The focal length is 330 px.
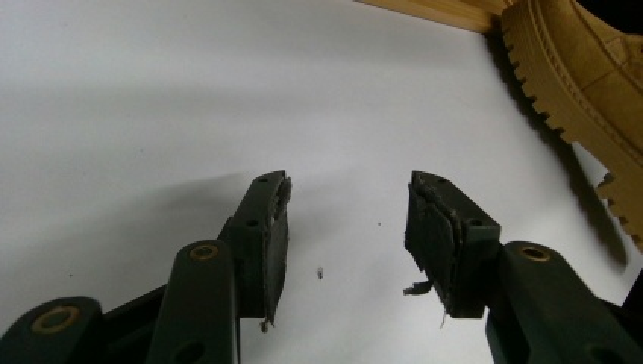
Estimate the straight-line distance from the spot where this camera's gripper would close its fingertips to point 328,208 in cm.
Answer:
3.5

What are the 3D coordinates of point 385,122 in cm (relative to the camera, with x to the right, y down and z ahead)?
(3.7, -3.5, 19.2)

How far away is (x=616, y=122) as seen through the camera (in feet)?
0.838

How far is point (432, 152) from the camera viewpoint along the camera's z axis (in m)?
0.208

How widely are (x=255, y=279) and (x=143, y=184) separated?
0.200 ft

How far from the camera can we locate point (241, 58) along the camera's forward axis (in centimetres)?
15.0

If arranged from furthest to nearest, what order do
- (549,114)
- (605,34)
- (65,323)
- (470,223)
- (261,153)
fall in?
(549,114), (605,34), (261,153), (470,223), (65,323)

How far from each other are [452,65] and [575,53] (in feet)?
0.340

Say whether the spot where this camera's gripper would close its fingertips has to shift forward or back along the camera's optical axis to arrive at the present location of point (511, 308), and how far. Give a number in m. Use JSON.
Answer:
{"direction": "back", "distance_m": 0.049}

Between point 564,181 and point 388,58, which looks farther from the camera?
point 564,181

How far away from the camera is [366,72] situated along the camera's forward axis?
0.651 feet

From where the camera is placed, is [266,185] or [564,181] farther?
[564,181]

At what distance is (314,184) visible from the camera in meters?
0.148

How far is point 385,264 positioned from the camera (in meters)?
0.155

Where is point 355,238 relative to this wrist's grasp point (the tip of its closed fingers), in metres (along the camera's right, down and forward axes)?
(0.006, 0.018, 0.037)

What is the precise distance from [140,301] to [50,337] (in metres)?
0.017

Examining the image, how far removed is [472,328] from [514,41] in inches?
10.62

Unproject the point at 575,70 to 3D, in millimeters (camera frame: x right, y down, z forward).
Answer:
(210, -93, 270)

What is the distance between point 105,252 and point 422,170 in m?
0.161

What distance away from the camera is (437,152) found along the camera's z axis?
8.30 inches

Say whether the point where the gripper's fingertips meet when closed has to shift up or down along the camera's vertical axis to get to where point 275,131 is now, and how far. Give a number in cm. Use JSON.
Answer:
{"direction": "up", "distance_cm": 3.0}

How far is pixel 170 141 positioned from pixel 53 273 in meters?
0.053

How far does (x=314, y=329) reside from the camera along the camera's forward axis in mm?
124

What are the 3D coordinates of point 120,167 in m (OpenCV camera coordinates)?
(-0.066, -0.005, 0.107)

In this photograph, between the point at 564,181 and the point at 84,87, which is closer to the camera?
the point at 84,87

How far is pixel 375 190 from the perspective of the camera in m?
0.168

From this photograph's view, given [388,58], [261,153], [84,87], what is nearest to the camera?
[84,87]
